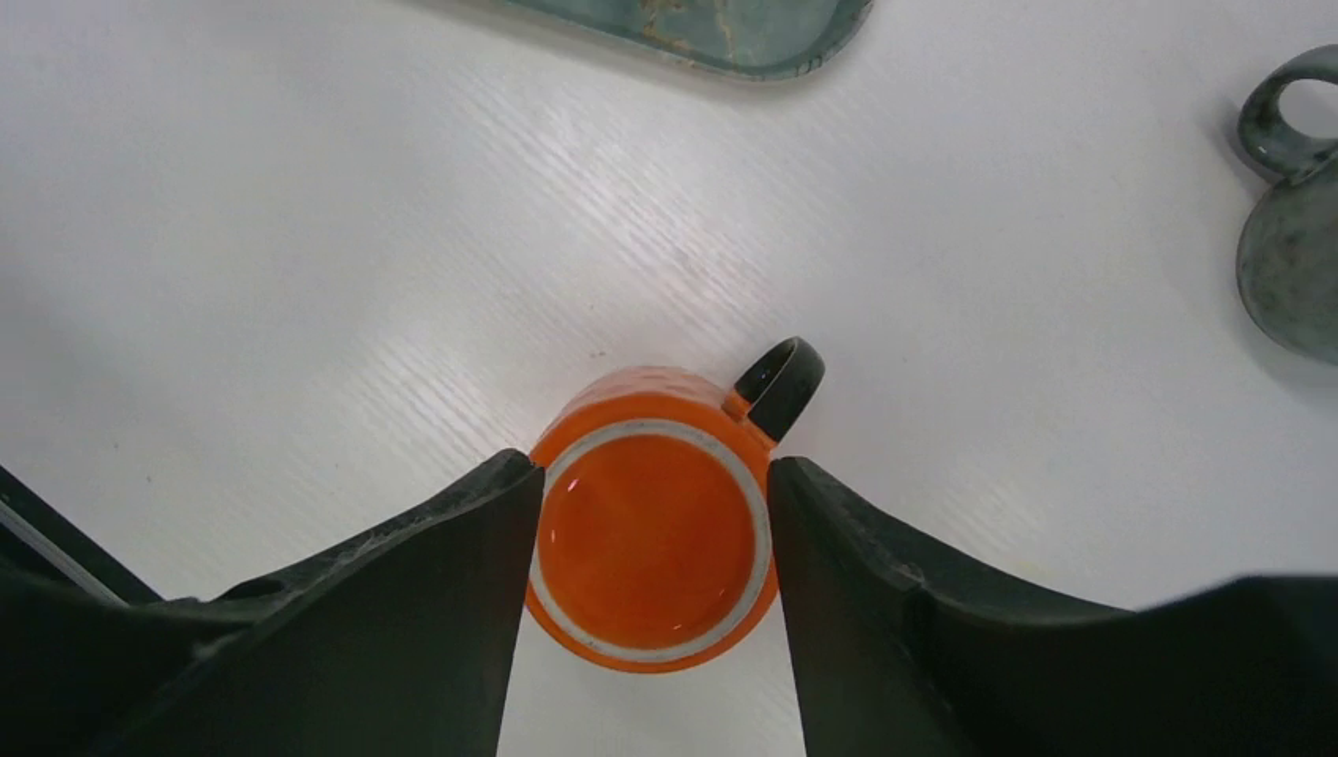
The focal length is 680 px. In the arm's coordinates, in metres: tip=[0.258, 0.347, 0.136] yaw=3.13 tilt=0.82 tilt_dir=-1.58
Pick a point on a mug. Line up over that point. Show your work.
Mug: at (652, 574)
Spot straight below the gripper: (653, 448)
Gap right in the image ≈ -0.001 m
Gap up in the image ≈ -0.031 m
Image right, in the arm's axes = (cos(yaw), sin(yaw)) = (cos(3.13), sin(3.13)) = (-1.000, 0.012)
Image up, in the arm's axes = (-sin(yaw), cos(yaw)) = (-0.012, -1.000)
Move = gap right · image right + gap up · image up = -0.001 · (-1.000, 0.012) + (-0.031) · (-0.012, -1.000) = (0.001, 0.031) m
Target = tip + move = (0.258, 0.347) + (0.001, 0.031) = (0.259, 0.378) m
Distance to move = √(0.001² + 0.031²) = 0.031 m
Lined up before the move (within 0.02 m)? 0.031 ≥ 0.02, so no
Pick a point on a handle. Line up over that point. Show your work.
Handle: at (1294, 153)
Spot straight below the gripper: (653, 448)
Gap right in the image ≈ 0.232 m
Gap up in the image ≈ 0.096 m
Image right, in the arm's axes = (cos(yaw), sin(yaw)) = (cos(3.13), sin(3.13)) = (-1.000, 0.012)
Image up, in the arm's axes = (-sin(yaw), cos(yaw)) = (-0.012, -1.000)
Move = gap right · image right + gap up · image up = 0.232 · (-1.000, 0.012) + 0.096 · (-0.012, -1.000) = (-0.233, -0.093) m
Target = tip + move = (0.258, 0.347) + (-0.233, -0.093) = (0.025, 0.254) m
Distance to move = √((-0.233)² + (-0.093)²) = 0.251 m
Lined up before the move (within 0.02 m)? 0.251 ≥ 0.02, so no
